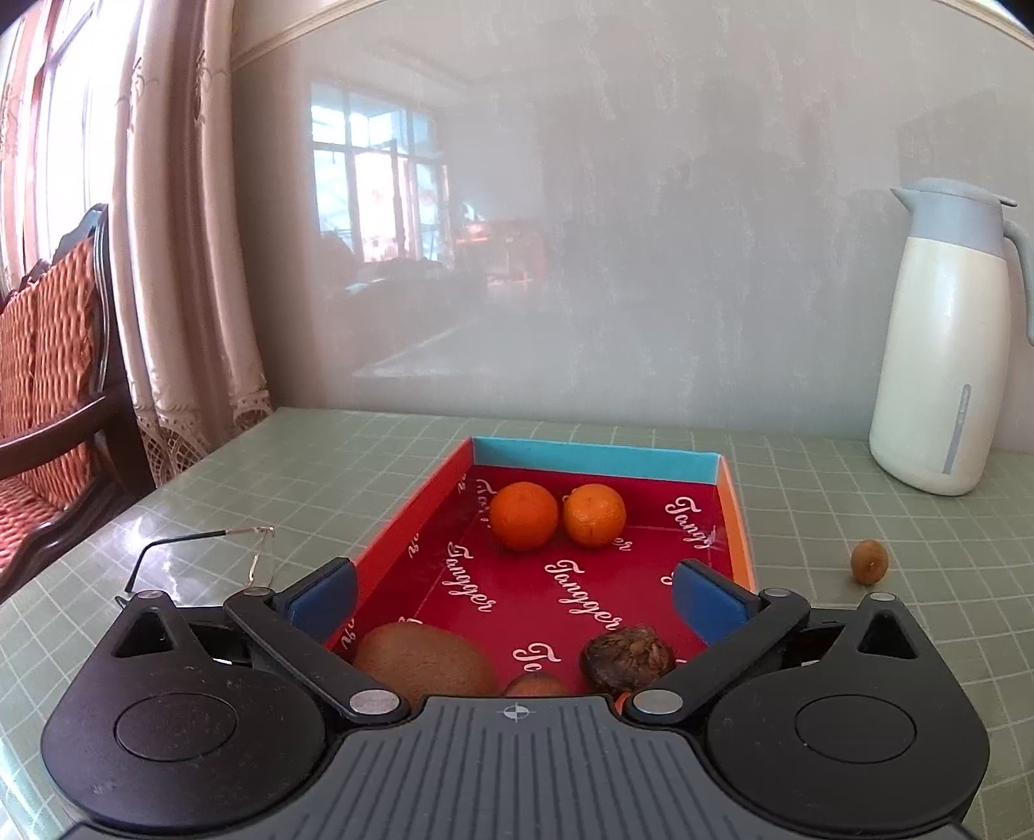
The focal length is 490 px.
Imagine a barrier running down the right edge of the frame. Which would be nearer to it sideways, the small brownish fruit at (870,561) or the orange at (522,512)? The small brownish fruit.
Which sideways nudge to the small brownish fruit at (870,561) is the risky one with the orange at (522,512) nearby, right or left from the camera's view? Left.
